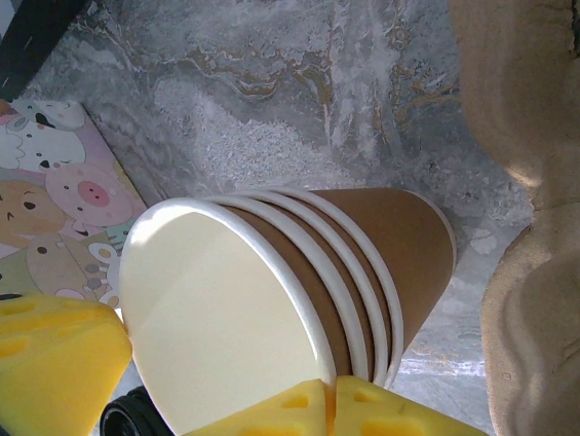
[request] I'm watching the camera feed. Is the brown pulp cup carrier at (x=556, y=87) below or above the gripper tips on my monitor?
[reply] above
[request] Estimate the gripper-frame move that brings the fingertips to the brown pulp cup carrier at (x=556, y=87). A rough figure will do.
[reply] 7 centimeters right, then 6 centimeters up, then 7 centimeters forward
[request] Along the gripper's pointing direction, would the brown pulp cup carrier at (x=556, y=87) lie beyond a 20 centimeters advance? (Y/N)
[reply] N
